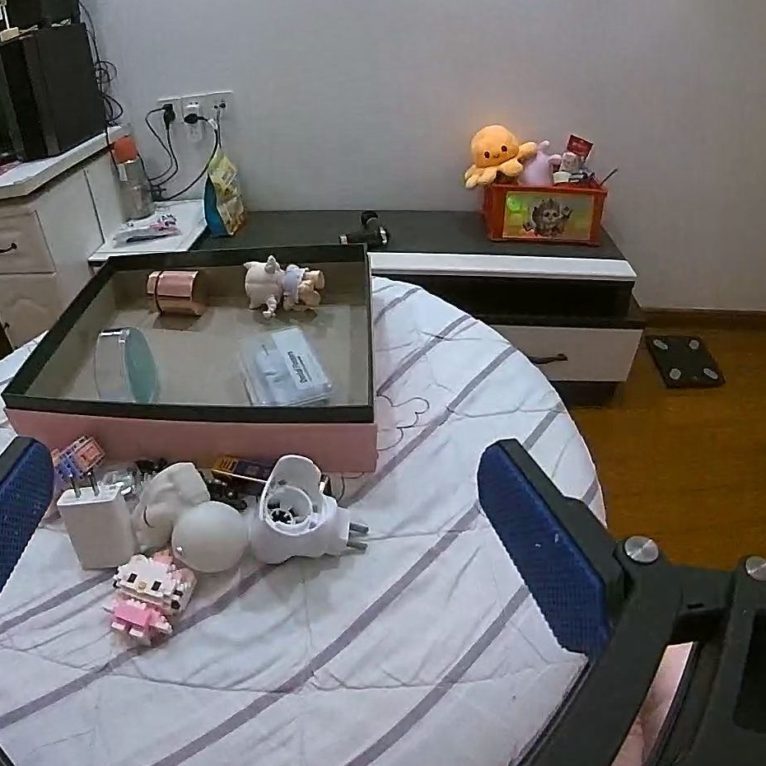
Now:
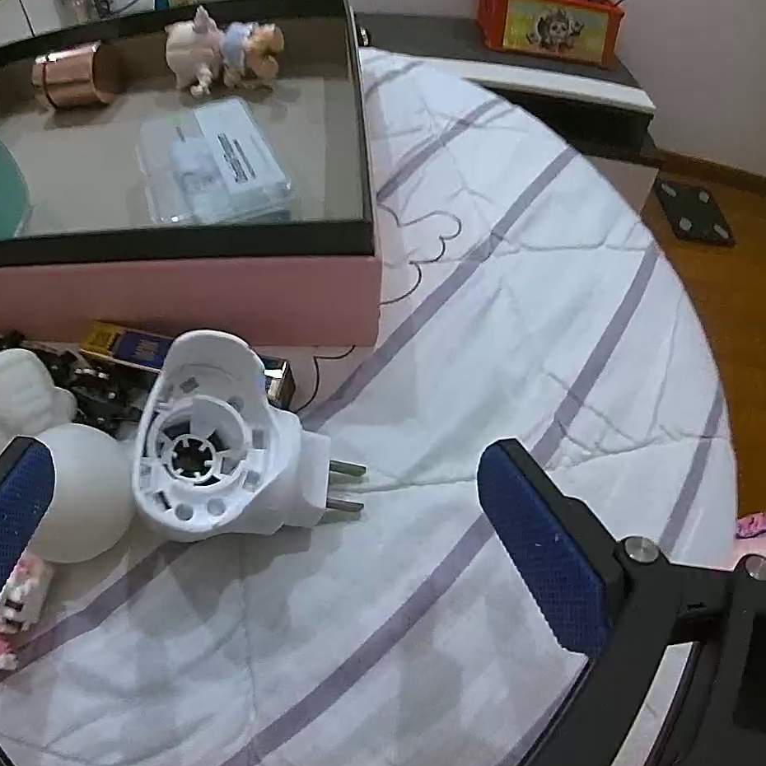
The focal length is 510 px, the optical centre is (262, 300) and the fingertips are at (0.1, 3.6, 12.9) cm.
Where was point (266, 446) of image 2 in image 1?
[319, 511]
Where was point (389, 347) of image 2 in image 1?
[382, 472]
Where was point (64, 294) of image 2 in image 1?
[199, 438]
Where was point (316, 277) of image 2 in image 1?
[343, 434]
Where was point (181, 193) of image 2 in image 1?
[265, 386]
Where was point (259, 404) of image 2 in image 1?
[317, 491]
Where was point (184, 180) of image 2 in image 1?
[266, 378]
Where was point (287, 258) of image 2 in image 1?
[327, 424]
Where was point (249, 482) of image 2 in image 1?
[311, 526]
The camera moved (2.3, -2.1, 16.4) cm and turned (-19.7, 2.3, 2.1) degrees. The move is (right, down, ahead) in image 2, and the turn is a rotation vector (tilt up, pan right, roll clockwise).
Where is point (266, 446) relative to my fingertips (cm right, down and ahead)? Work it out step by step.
In image 1: (319, 511)
Lens distortion: too large to triangulate
Depth by eye ≈ 13.5 cm
Right of the camera = (x − centre x) × depth / focal length = (266 − 262) × 13.5 / 510 = 0.1 cm
Down from the camera = (y − centre y) × depth / focal length = (446 − 300) × 13.5 / 510 = 3.9 cm
Offset = (right, down, depth) − fingertips = (0.1, 3.9, 13.5) − (0.1, 3.6, 12.9) = (0.0, 0.3, 0.6) cm
Between the fingers? yes
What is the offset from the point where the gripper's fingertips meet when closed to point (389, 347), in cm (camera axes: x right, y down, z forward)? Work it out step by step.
In image 1: (382, 472)
Lens distortion: too large to triangulate
Depth by eye ≈ 18.4 cm
Right of the camera = (x − centre x) × depth / focal length = (389 − 262) × 18.4 / 510 = 4.6 cm
Down from the camera = (y − centre y) × depth / focal length = (347 − 300) × 18.4 / 510 = 1.7 cm
Offset = (right, down, depth) − fingertips = (4.6, 1.7, 18.4) − (0.1, 3.6, 12.9) = (4.5, -1.9, 5.5) cm
Between the fingers? no
